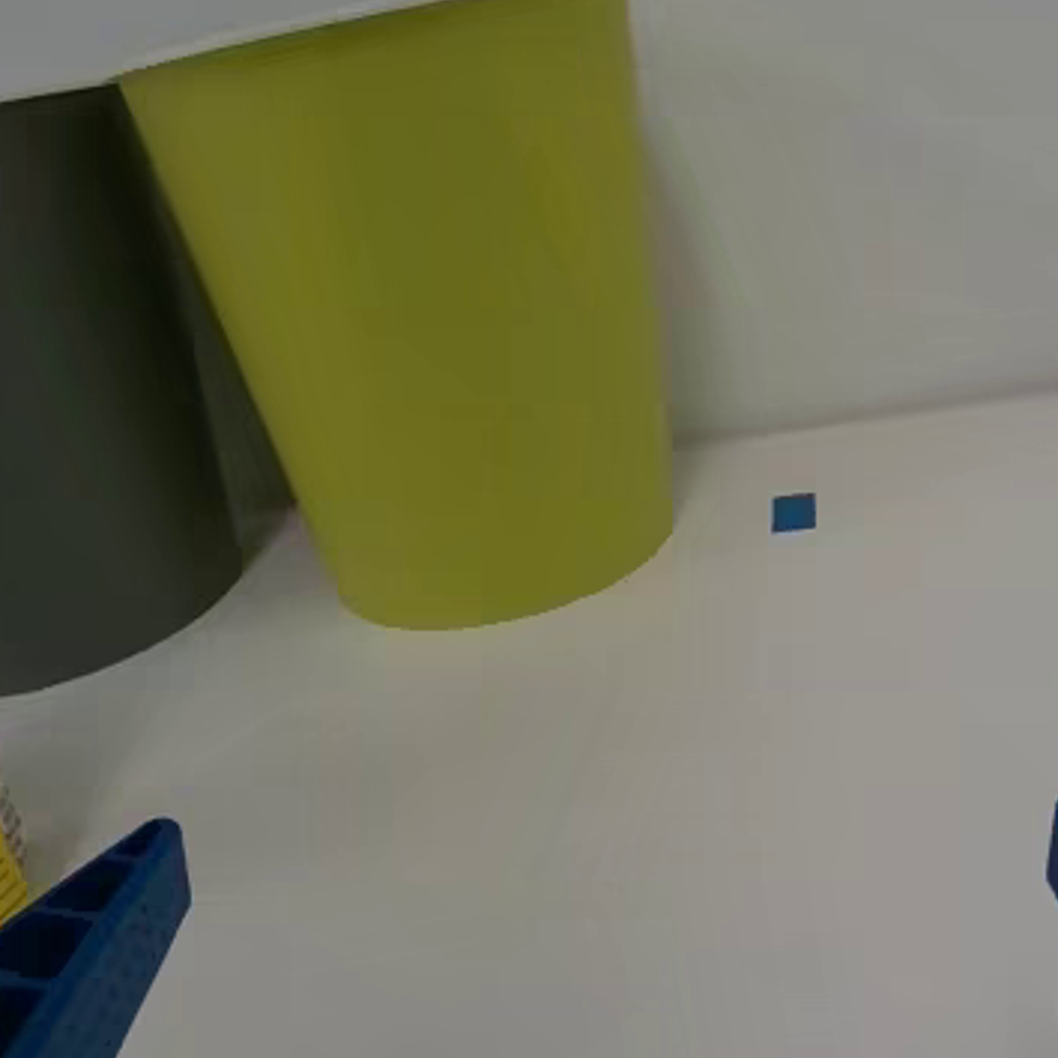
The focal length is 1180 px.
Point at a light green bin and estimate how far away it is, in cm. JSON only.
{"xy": [449, 309], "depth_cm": 41.5}
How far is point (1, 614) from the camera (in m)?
0.475
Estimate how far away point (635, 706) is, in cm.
39.3
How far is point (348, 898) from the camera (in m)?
0.329
